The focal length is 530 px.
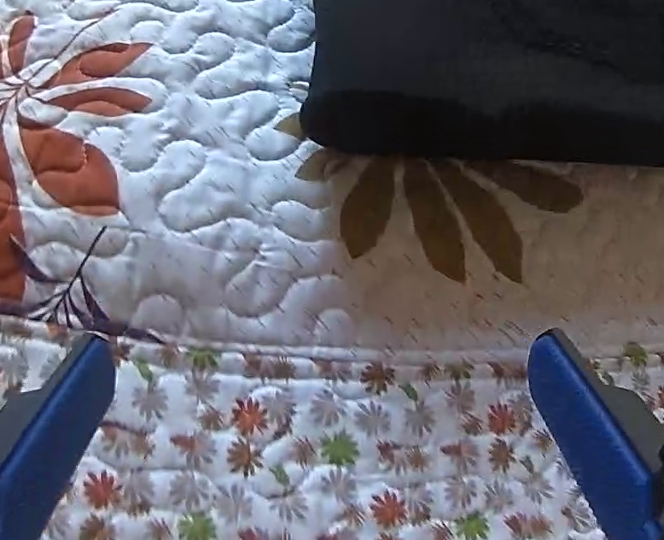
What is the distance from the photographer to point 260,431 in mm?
182

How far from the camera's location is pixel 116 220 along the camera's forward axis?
0.19 meters

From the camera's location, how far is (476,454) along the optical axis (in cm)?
19.4

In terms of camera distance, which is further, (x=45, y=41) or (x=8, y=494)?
(x=45, y=41)

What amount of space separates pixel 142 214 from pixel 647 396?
24.2 cm

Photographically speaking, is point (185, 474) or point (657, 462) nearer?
point (657, 462)

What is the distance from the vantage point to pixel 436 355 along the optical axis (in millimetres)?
205

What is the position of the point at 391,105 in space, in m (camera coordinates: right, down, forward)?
(0.022, -0.060, 0.184)

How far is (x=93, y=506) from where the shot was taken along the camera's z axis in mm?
156

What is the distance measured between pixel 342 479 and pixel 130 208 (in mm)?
129

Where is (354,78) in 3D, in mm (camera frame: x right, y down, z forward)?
(8, -69, 181)

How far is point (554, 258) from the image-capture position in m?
0.23

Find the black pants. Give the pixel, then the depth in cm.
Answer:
(527, 15), 22.2 cm

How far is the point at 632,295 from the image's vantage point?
23.2 cm

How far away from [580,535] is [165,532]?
0.537 feet

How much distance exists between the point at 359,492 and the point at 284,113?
159 millimetres

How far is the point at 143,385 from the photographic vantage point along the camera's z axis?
0.582 feet

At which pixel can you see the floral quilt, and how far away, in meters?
(65, 81), 0.201 meters

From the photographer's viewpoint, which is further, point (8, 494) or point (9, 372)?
point (9, 372)
